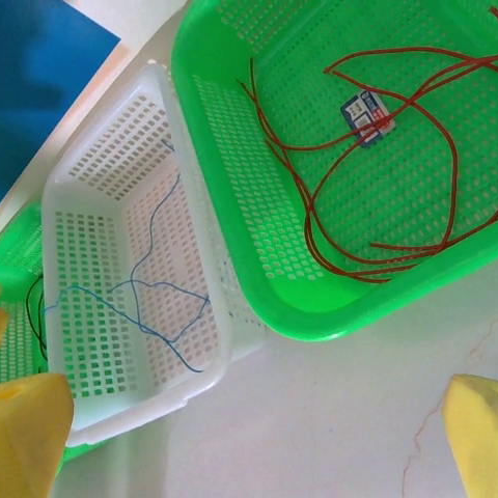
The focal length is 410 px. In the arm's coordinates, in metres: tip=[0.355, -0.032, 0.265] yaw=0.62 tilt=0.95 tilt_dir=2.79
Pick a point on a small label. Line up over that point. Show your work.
Small label: at (365, 108)
Where the gripper would land: (478, 371)
Error right in the image: about -0.061 m
Error up in the image: about 0.231 m
Image right, in the arm's axes = (cos(yaw), sin(yaw)) = (cos(0.62), sin(0.62)) = (0.814, 0.581)
Image up, in the arm's axes = (-sin(yaw), cos(yaw)) = (-0.581, 0.814)
Move = error right * image right + error up * image up = -0.061 * (0.814, 0.581) + 0.231 * (-0.581, 0.814) = (-0.184, 0.153) m
Goal = tip + move = (0.355, -0.032) + (-0.184, 0.153) = (0.171, 0.121) m
Length of the move = sqrt((-0.184)^2 + 0.153^2) = 0.239 m
Lined up to begin with (within 0.02 m)? 0.239 >= 0.02, so no
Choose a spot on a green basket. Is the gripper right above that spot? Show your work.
Green basket: at (389, 192)
Where the gripper would land: (478, 371)
Error right in the image: about -0.048 m
Error up in the image: about 0.146 m
Image right, in the arm's axes = (cos(yaw), sin(yaw)) = (cos(0.62), sin(0.62)) = (0.814, 0.581)
Image up, in the arm's axes = (-sin(yaw), cos(yaw)) = (-0.581, 0.814)
Move = error right * image right + error up * image up = -0.048 * (0.814, 0.581) + 0.146 * (-0.581, 0.814) = (-0.124, 0.091) m
Goal = tip + move = (0.355, -0.032) + (-0.124, 0.091) = (0.231, 0.059) m
Length of the move = sqrt((-0.124)^2 + 0.091^2) = 0.154 m
Lined up (within 0.02 m)? 0.154 >= 0.02, so no
